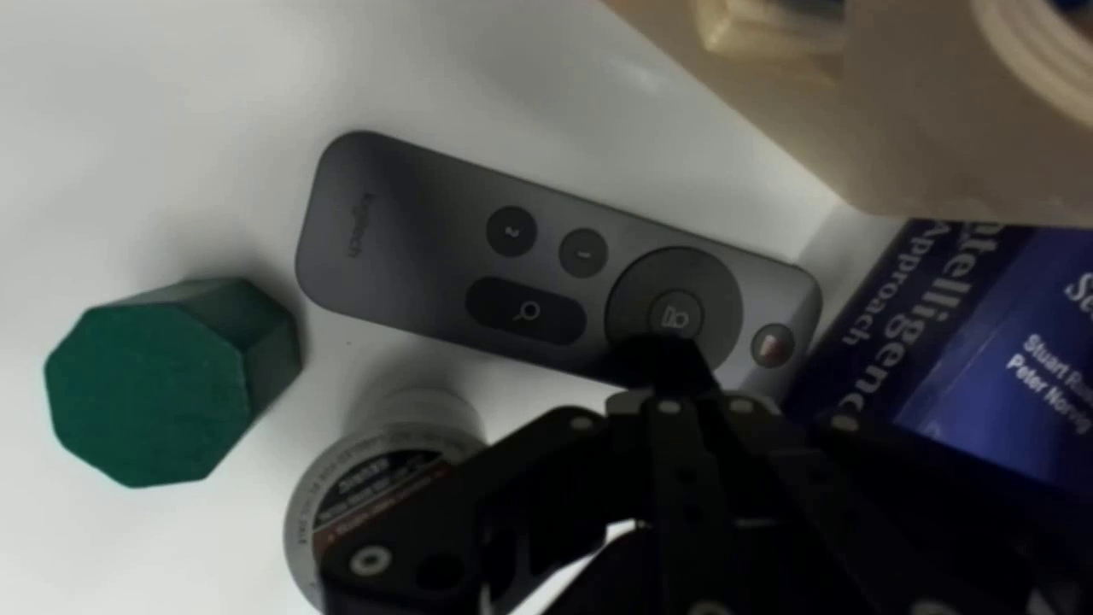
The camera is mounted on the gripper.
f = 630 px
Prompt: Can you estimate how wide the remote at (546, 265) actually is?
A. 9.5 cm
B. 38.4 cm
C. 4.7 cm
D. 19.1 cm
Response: C

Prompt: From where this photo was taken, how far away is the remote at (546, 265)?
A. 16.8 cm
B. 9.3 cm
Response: A

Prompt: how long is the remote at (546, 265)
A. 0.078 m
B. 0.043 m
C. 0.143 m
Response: C

